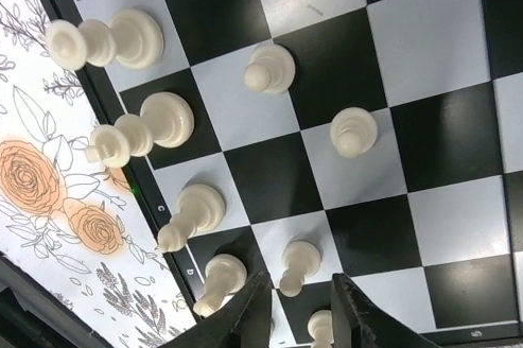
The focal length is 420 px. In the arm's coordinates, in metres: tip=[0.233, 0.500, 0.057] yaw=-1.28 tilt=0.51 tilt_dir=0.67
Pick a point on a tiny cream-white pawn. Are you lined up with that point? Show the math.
Tiny cream-white pawn: pixel (302, 259)
Spot straight below the gripper: (307, 264)
Offset right in the image: about -0.003 m
Offset up in the image: about 0.002 m
Image right, in the arm's axes = (cos(yaw), sin(yaw)) = (cos(-1.28), sin(-1.28)) = (0.287, -0.958)
Image up, in the arm's axes = (-sin(yaw), cos(yaw)) = (0.958, 0.287)
Move = offset right * image right + offset up * image up = -0.003 * (0.287, -0.958) + 0.002 * (0.958, 0.287) = (0.001, 0.003) m
Target = tip + move = (0.233, 0.500) + (0.001, 0.003) = (0.234, 0.503) m
Length of the move = sqrt(0.001^2 + 0.003^2) = 0.003 m
Lined up (within 0.02 m)? 0.003 < 0.02, so yes
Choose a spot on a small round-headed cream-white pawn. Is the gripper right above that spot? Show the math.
Small round-headed cream-white pawn: pixel (321, 333)
Spot straight below the gripper: (307, 264)
Offset right in the image: about 0.005 m
Offset up in the image: about -0.034 m
Image right, in the arm's axes = (cos(yaw), sin(yaw)) = (cos(-1.28), sin(-1.28)) = (0.287, -0.958)
Image up, in the arm's axes = (-sin(yaw), cos(yaw)) = (0.958, 0.287)
Move = offset right * image right + offset up * image up = 0.005 * (0.287, -0.958) + (-0.034) * (0.958, 0.287) = (-0.031, -0.015) m
Target = tip + move = (0.233, 0.500) + (-0.031, -0.015) = (0.202, 0.485) m
Length of the move = sqrt((-0.031)^2 + (-0.015)^2) = 0.034 m
Lined up (within 0.02 m)? 0.034 >= 0.02, so no
